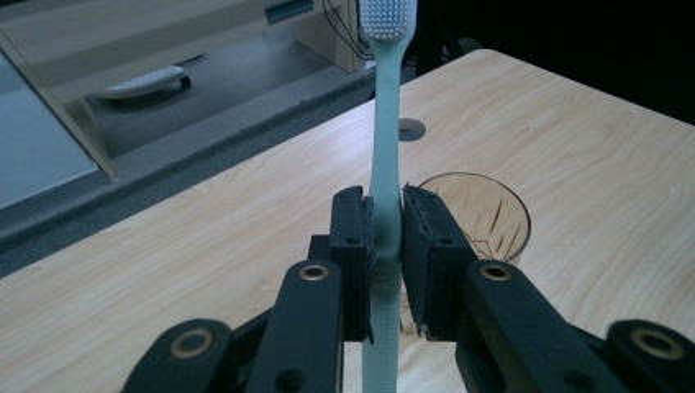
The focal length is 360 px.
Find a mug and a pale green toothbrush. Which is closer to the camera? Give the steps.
Mug: pixel (476, 216), depth ≈ 26.5 cm
Pale green toothbrush: pixel (386, 148), depth ≈ 9.9 cm
Depths: 9.9 < 26.5
Closer: pale green toothbrush
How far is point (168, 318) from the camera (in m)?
0.304
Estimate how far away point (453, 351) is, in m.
0.266
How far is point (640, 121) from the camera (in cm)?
41.7
